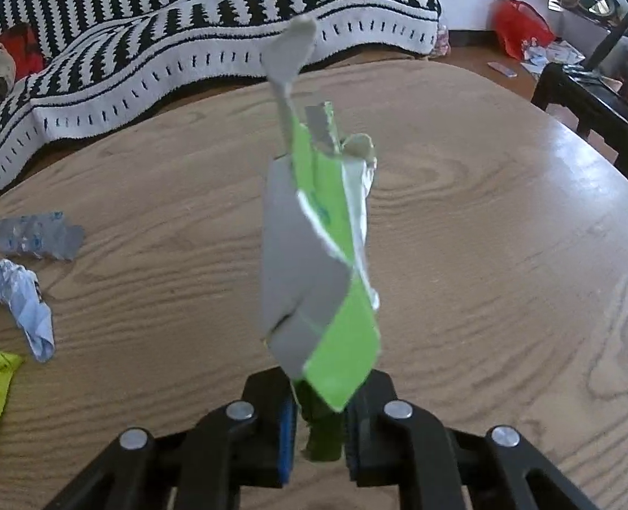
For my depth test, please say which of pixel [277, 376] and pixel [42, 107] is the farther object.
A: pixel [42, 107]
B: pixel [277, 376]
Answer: A: pixel [42, 107]
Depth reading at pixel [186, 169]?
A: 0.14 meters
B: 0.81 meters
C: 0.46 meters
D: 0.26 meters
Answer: D: 0.26 meters
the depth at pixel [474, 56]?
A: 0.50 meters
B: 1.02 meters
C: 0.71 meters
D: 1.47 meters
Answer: D: 1.47 meters
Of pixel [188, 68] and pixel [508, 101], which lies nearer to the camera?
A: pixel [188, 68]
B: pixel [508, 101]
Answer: B: pixel [508, 101]
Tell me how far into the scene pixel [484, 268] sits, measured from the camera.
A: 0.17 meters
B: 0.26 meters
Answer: A: 0.17 meters
